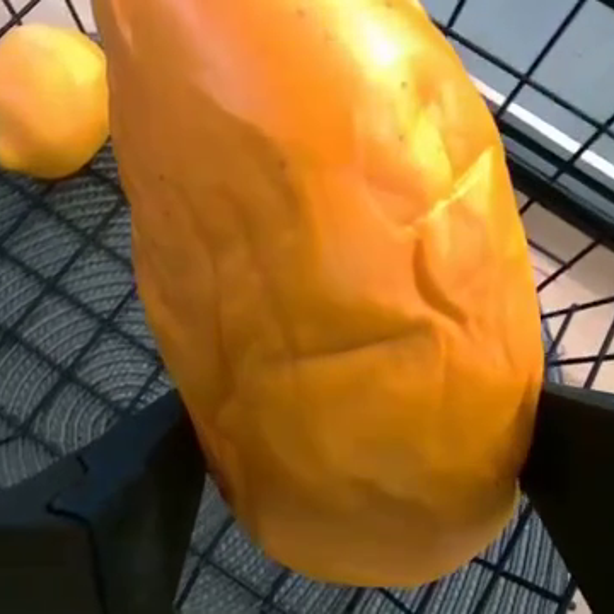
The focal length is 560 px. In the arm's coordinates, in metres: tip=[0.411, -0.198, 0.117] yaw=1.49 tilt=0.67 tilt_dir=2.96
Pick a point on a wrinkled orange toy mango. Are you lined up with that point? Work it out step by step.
Wrinkled orange toy mango: pixel (331, 256)
Spot straight below the gripper: (360, 401)
Offset right in the picture ≈ -0.011 m
Offset up in the picture ≈ 0.011 m
Picture right, in the arm's axes = (cos(yaw), sin(yaw)) = (cos(1.49), sin(1.49)) = (0.081, 0.997)
Picture up, in the arm's axes = (-sin(yaw), cos(yaw)) = (-0.997, 0.081)
Move = offset right * picture right + offset up * picture up = -0.011 * (0.081, 0.997) + 0.011 * (-0.997, 0.081) = (-0.012, -0.010) m
Goal = tip + move = (0.411, -0.198) + (-0.012, -0.010) = (0.399, -0.208) m
Length of the move = sqrt((-0.012)^2 + (-0.010)^2) = 0.016 m
Lined up (within 0.02 m)? 0.016 < 0.02, so yes
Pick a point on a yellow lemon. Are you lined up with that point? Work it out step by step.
Yellow lemon: pixel (40, 92)
Spot straight below the gripper: (360, 401)
Offset right in the picture ≈ -0.108 m
Offset up in the picture ≈ 0.127 m
Picture right, in the arm's axes = (cos(yaw), sin(yaw)) = (cos(1.49), sin(1.49)) = (0.081, 0.997)
Picture up, in the arm's axes = (-sin(yaw), cos(yaw)) = (-0.997, 0.081)
Move = offset right * picture right + offset up * picture up = -0.108 * (0.081, 0.997) + 0.127 * (-0.997, 0.081) = (-0.135, -0.097) m
Goal = tip + move = (0.411, -0.198) + (-0.135, -0.097) = (0.276, -0.295) m
Length of the move = sqrt((-0.135)^2 + (-0.097)^2) = 0.166 m
Lined up (within 0.02 m)? 0.166 >= 0.02, so no
